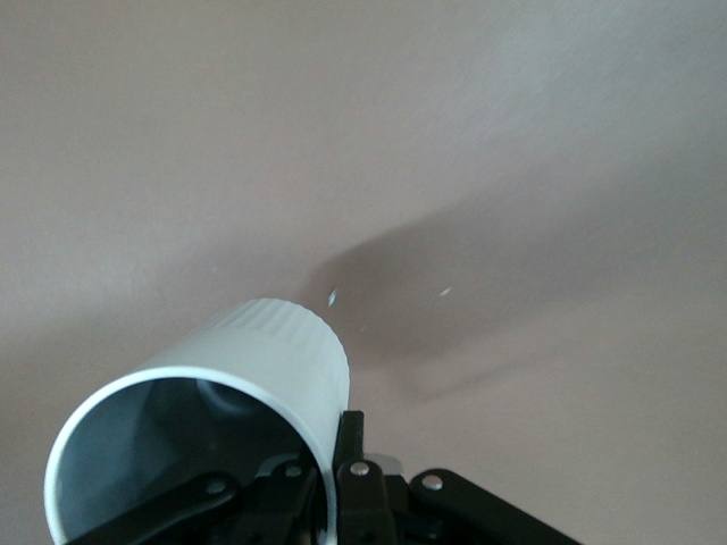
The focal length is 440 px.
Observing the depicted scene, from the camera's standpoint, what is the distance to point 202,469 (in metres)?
0.178

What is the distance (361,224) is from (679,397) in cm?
21.9

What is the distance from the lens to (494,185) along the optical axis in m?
0.246

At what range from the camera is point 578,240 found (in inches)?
9.79

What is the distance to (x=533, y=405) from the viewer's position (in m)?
0.273

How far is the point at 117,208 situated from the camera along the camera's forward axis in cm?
26.5

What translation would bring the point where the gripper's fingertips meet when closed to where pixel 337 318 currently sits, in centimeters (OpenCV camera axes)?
(-0.7, -3.3, 10.6)

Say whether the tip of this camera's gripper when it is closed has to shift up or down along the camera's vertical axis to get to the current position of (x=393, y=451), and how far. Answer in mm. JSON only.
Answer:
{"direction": "down", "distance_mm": 56}

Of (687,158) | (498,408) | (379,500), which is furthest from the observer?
(498,408)

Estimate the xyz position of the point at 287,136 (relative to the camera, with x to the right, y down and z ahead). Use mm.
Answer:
(-44, -78, 249)

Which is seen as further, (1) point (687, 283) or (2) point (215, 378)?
(1) point (687, 283)

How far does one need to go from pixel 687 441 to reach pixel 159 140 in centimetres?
36.8

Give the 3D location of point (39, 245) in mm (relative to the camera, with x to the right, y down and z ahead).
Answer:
(-207, -18, 275)

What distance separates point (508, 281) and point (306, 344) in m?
0.147

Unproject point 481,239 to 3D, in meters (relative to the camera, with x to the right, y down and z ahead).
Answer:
(0.066, -0.020, 0.253)

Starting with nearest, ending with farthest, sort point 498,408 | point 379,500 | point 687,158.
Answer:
point 379,500, point 687,158, point 498,408

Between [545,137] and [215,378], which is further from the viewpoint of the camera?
[545,137]

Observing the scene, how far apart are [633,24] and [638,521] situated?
0.299 metres

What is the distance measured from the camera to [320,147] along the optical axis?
0.816ft

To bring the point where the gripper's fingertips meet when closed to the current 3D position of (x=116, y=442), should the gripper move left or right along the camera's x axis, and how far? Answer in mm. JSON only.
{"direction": "left", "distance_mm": 73}

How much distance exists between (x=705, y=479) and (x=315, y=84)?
1.108ft

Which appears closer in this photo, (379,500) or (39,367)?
(379,500)

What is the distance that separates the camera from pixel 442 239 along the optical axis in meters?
0.255

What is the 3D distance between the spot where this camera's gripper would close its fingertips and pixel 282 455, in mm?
48

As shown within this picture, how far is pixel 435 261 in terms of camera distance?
0.258m

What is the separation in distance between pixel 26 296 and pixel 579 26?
1.200 feet

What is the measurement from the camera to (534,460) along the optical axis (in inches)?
11.05
